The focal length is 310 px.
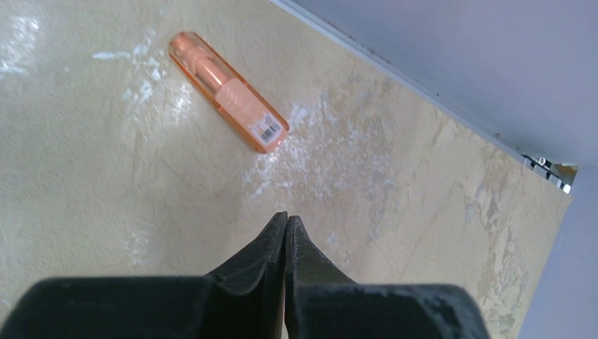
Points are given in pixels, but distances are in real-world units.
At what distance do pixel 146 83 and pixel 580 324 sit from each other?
0.42 meters

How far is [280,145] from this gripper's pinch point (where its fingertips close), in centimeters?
7.6

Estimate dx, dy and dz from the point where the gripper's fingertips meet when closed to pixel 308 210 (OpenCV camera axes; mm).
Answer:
(11, 5, 75)

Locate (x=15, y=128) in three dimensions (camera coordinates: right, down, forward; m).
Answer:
(-0.153, -0.022, 0.160)

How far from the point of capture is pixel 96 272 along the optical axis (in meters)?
0.18

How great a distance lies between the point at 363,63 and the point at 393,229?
0.13 metres

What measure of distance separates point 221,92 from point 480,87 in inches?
8.75

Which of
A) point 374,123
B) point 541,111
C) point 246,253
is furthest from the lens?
point 541,111

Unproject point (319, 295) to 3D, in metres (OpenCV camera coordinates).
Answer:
(0.002, 0.013, 0.033)

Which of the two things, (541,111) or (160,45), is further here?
(541,111)

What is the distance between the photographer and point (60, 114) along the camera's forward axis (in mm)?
166

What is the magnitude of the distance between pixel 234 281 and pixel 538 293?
386 mm

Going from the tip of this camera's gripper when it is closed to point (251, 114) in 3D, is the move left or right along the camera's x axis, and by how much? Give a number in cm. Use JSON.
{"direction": "left", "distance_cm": 2.5}

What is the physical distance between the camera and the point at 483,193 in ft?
0.92

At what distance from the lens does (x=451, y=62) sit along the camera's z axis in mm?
247

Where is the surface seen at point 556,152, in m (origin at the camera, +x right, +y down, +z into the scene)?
(0.277, -0.020, 0.329)

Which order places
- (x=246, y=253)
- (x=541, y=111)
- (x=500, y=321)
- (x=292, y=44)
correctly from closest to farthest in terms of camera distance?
(x=246, y=253), (x=292, y=44), (x=541, y=111), (x=500, y=321)

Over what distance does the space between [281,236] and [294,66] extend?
0.449 feet

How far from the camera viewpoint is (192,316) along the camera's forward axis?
33 mm

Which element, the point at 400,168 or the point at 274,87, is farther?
the point at 400,168

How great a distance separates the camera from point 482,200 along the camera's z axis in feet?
0.93

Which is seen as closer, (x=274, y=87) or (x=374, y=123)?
(x=274, y=87)

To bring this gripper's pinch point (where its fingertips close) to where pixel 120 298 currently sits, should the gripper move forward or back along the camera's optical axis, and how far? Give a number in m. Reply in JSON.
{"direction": "back", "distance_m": 0.116}

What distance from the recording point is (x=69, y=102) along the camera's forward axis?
16.7 cm

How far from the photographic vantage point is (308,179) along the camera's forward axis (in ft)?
0.72

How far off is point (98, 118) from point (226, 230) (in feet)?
0.33

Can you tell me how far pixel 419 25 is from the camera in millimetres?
217
